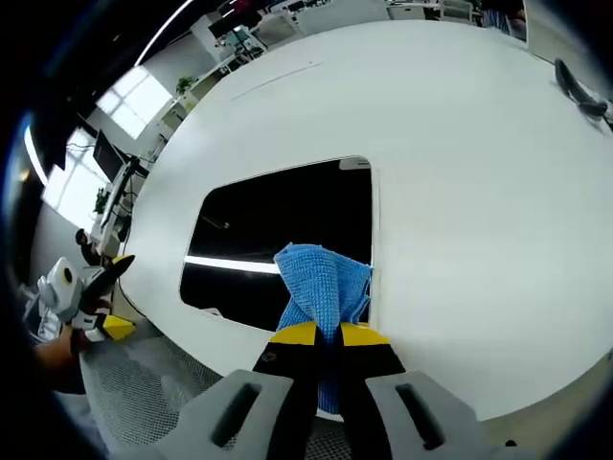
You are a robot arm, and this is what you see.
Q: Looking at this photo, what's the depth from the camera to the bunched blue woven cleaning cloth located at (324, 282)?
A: 102mm.
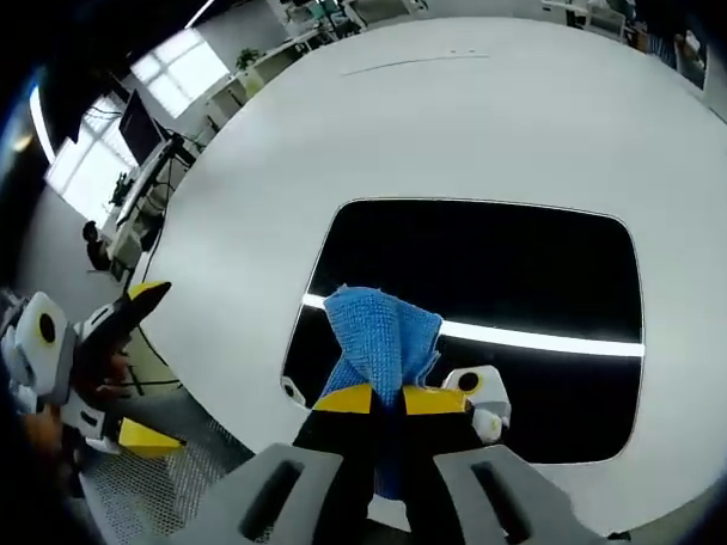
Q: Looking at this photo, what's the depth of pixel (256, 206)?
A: 275mm.
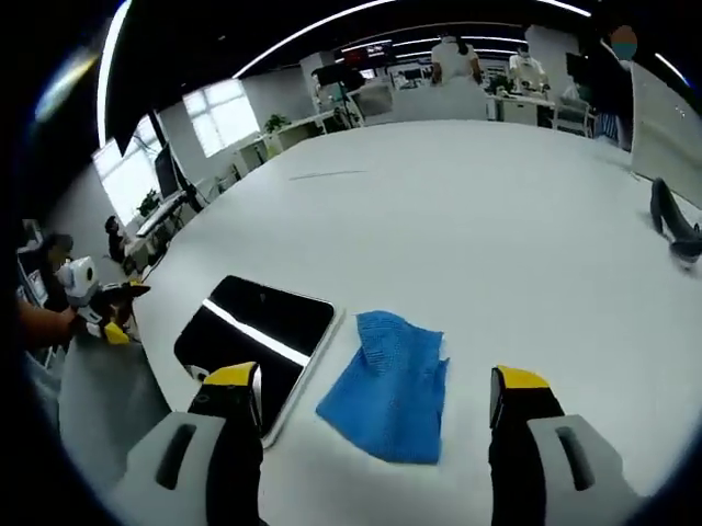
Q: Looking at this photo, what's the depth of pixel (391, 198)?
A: 378mm.
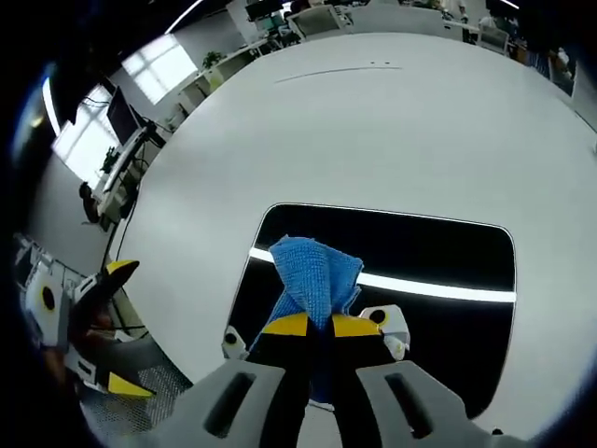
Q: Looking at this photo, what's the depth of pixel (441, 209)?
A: 139mm.
